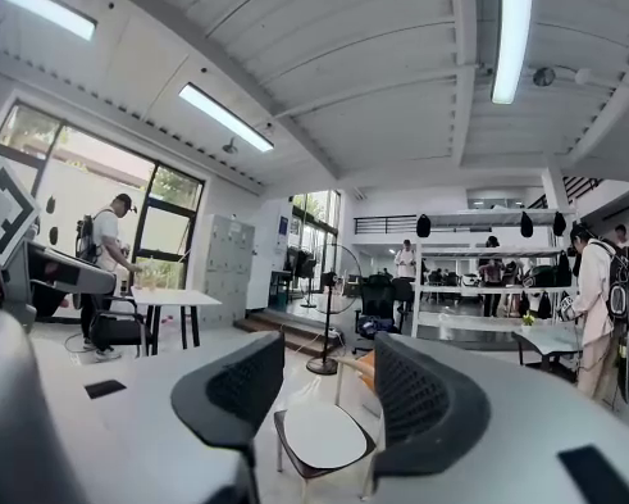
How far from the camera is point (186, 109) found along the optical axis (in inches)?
78.66

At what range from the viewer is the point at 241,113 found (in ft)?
6.967

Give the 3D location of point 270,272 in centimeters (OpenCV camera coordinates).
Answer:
(-97.2, 46.3, 432.2)

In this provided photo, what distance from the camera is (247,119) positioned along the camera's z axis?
88.39 inches

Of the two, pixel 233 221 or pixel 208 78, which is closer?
pixel 208 78

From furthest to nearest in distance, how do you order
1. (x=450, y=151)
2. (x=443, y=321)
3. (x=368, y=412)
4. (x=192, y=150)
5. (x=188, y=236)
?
(x=188, y=236) → (x=192, y=150) → (x=450, y=151) → (x=443, y=321) → (x=368, y=412)

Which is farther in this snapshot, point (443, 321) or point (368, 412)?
point (443, 321)

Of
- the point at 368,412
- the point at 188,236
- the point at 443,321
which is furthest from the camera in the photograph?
the point at 188,236

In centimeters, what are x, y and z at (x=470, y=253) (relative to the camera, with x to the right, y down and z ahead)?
(182.6, 4.4, 189.8)

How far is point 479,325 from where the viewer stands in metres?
1.719

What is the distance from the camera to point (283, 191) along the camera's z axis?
413.5 cm

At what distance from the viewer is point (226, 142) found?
280.3cm

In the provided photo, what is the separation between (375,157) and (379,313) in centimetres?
245.4

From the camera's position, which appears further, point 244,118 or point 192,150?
point 192,150

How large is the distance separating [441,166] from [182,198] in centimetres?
462.5

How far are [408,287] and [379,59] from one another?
363.0 centimetres

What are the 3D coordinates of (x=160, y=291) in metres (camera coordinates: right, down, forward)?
(-1.577, 0.429, 1.727)

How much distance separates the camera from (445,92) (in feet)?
4.609

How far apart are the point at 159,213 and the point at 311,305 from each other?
3.882m

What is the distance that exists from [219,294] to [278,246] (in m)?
2.193

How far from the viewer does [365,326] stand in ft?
7.793

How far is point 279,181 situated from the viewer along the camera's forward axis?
4.154m

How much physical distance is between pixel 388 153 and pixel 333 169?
0.997 m
